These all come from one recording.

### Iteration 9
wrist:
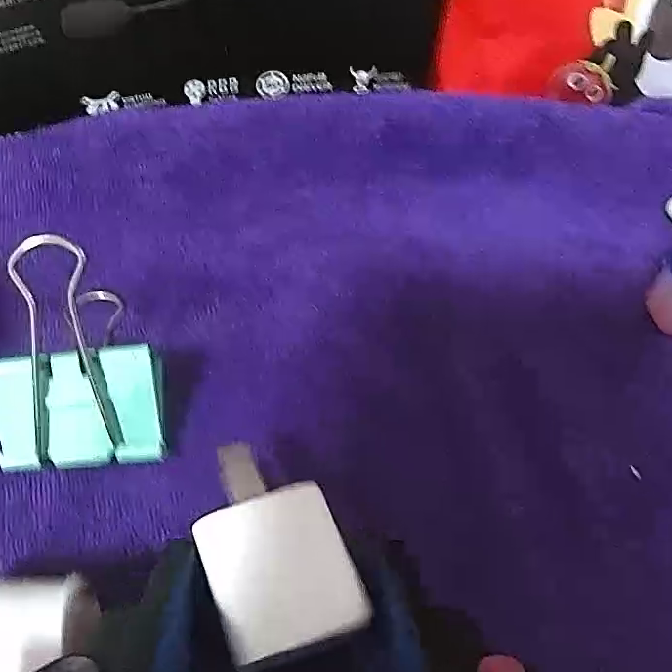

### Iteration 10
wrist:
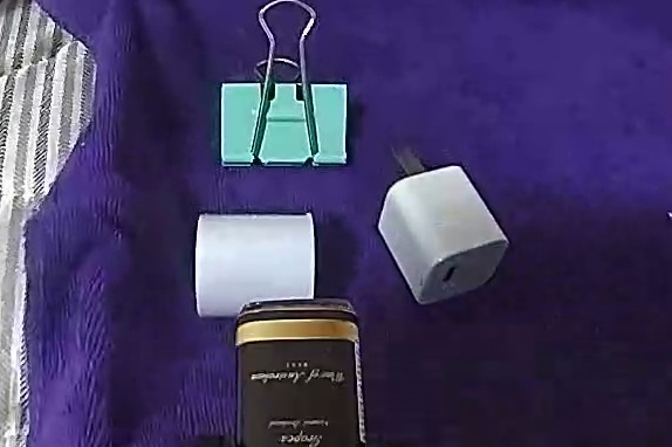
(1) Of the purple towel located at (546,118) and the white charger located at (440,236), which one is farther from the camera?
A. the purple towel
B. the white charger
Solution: A.
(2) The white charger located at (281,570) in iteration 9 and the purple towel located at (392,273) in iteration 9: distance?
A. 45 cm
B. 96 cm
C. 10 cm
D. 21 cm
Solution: C.
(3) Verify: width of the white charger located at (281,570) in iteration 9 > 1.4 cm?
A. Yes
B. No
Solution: A.
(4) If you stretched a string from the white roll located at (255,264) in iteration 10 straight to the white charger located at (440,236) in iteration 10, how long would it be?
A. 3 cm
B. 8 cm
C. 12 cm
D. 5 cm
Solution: D.
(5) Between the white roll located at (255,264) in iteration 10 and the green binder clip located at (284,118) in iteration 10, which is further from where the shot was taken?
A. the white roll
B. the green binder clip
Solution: B.
